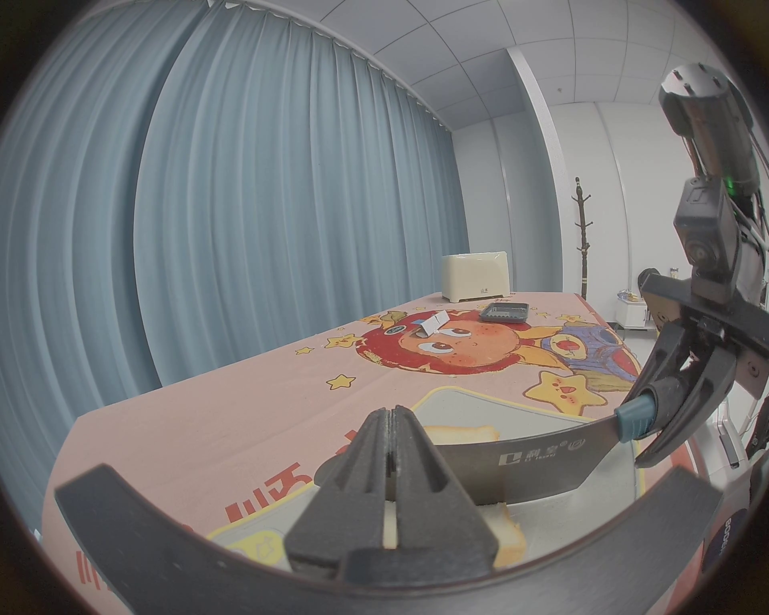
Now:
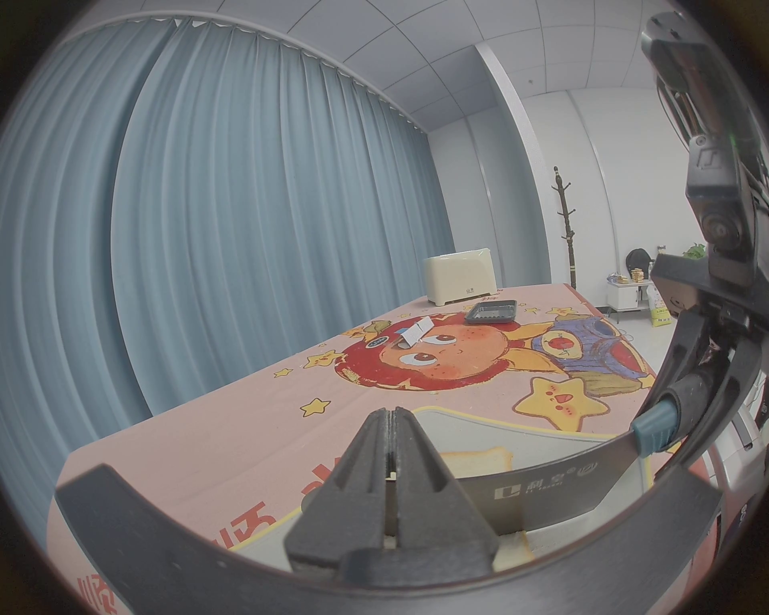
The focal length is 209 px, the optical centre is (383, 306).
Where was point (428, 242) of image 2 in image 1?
[444, 239]
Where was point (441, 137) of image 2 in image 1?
[465, 136]
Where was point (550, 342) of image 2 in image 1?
[558, 344]
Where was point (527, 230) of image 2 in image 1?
[543, 238]
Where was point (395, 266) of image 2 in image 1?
[410, 260]
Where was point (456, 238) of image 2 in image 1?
[471, 238]
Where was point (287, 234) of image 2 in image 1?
[309, 220]
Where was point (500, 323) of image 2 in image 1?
[512, 323]
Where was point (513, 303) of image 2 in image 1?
[525, 306]
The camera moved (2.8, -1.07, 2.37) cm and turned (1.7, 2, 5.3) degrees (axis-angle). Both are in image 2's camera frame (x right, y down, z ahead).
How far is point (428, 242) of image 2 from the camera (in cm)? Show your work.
In image 1: (444, 239)
Lens distortion: small
Corrected for the turn = (444, 239) rotated by (-1.7, -2, -5.3) degrees = (430, 241)
Shift in x = 430 - 428 = 2 px, too small to triangulate
Estimated depth ≈ 217.3 cm
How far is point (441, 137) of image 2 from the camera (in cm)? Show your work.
In image 1: (465, 136)
Lens distortion: too large to triangulate
Estimated depth ≈ 242.7 cm
